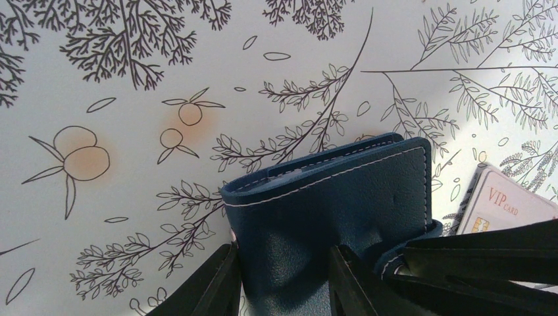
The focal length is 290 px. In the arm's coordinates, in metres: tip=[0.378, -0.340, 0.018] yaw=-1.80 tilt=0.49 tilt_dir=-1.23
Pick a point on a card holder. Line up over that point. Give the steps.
Card holder: at (343, 197)
Where the gripper would land: (285, 260)
Gap right in the image ~ 0.017 m
Gap up in the image ~ 0.023 m
Image right, in the arm's axes = (cos(yaw), sin(yaw)) = (cos(-1.80), sin(-1.80)) = (-0.227, -0.974)
Image up, in the arm's axes = (-sin(yaw), cos(yaw)) = (0.974, -0.227)
Move = gap right * image right + gap up * image up = 0.017 * (-0.227, -0.974) + 0.023 * (0.974, -0.227) = (0.019, -0.022) m
Target = tip + move = (0.378, -0.340) + (0.019, -0.022) = (0.397, -0.362) m
Length of the move = sqrt(0.019**2 + (-0.022)**2) = 0.029 m
Lined up already (within 0.02 m)? 0.029 >= 0.02, so no
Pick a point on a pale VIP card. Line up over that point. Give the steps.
Pale VIP card: at (505, 207)
Where the gripper would land: (285, 260)
Gap right in the image ~ 0.129 m
Gap up in the image ~ -0.004 m
Image right, in the arm's axes = (cos(yaw), sin(yaw)) = (cos(-1.80), sin(-1.80)) = (-0.227, -0.974)
Image up, in the arm's axes = (-sin(yaw), cos(yaw)) = (0.974, -0.227)
Move = gap right * image right + gap up * image up = 0.129 * (-0.227, -0.974) + (-0.004) * (0.974, -0.227) = (-0.033, -0.125) m
Target = tip + move = (0.378, -0.340) + (-0.033, -0.125) = (0.345, -0.465) m
Length of the move = sqrt((-0.033)**2 + (-0.125)**2) = 0.129 m
Lined up already (within 0.02 m)? 0.129 >= 0.02, so no
